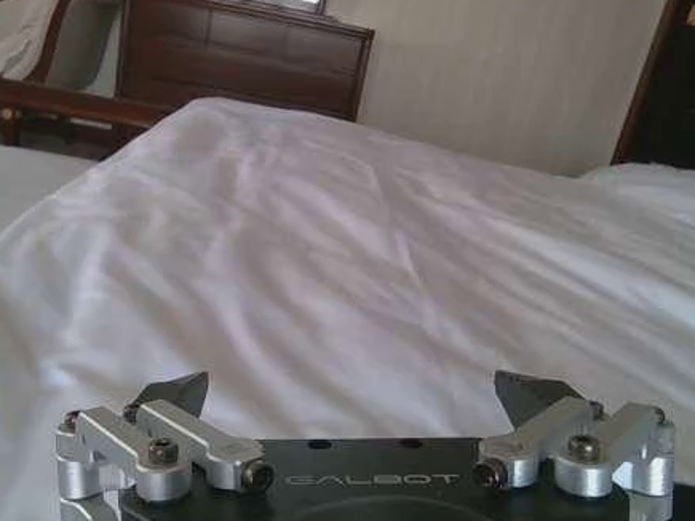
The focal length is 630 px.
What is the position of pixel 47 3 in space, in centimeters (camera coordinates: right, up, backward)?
(-125.6, 107.3, -253.8)

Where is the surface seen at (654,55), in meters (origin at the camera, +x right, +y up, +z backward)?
(1.650, 1.107, -3.416)

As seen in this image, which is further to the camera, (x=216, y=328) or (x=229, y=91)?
(x=229, y=91)

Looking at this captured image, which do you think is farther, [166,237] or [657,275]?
[657,275]

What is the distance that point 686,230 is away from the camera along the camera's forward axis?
1.236 metres

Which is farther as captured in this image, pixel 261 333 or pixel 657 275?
pixel 657 275

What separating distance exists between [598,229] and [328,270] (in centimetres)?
59.4

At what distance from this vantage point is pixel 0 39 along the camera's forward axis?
3054mm

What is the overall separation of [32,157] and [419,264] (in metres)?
1.045

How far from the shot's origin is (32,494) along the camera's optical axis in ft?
0.959

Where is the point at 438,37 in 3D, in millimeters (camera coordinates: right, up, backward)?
(492, 1206, -3392)

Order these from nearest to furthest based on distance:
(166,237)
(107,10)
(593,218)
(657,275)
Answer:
(166,237) → (657,275) → (593,218) → (107,10)

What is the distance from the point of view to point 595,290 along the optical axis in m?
0.763

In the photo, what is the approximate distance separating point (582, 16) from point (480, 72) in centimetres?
61.6

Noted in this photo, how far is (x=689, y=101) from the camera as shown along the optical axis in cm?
347.6

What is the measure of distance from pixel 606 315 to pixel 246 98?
2538 millimetres

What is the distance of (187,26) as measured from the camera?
9.262 feet

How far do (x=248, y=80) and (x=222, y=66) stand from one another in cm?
13.4

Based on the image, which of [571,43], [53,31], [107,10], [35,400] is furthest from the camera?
[571,43]

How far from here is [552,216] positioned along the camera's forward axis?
3.409 feet

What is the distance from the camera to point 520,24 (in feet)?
11.176

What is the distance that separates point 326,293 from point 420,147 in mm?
931

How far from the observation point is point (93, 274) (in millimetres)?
501
